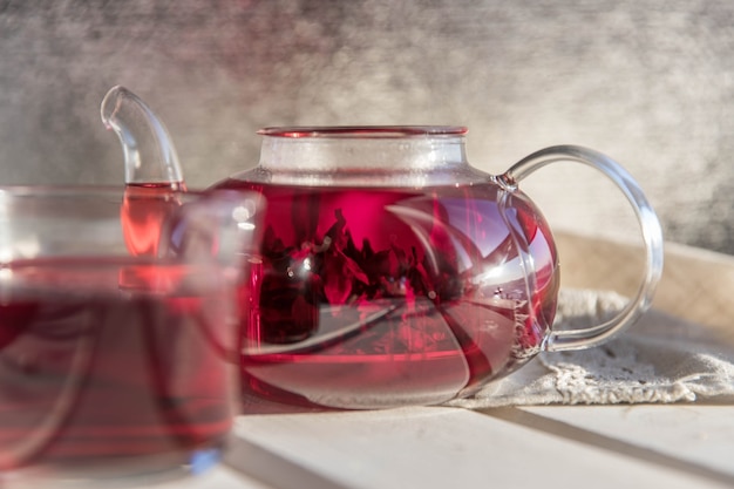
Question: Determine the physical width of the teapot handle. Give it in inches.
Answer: 2.3 in

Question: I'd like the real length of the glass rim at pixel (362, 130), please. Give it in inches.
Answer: 2.9 in

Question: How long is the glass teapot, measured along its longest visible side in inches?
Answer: 7.2 in

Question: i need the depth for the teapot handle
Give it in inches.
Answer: 22.9 in

